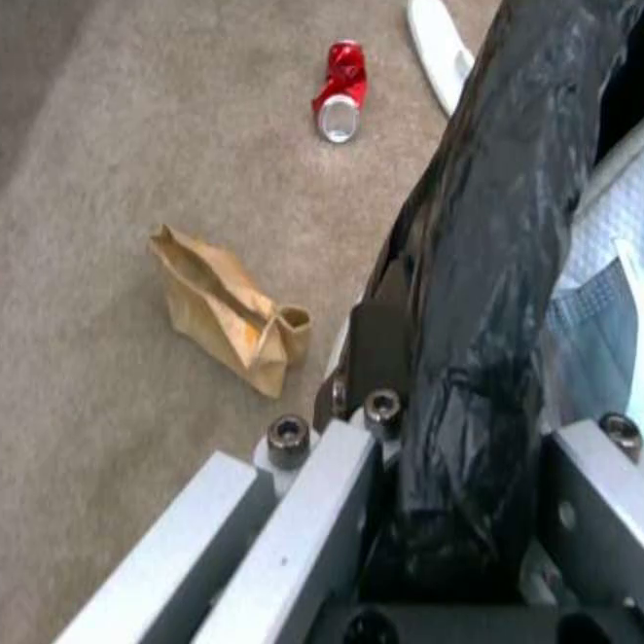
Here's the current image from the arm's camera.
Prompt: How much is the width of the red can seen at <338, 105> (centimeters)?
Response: Approximately 5.9 centimeters.

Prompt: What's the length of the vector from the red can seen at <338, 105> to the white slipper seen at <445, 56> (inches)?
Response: Approximately 7.7 inches.

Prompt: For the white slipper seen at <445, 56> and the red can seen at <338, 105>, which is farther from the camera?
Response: The white slipper.

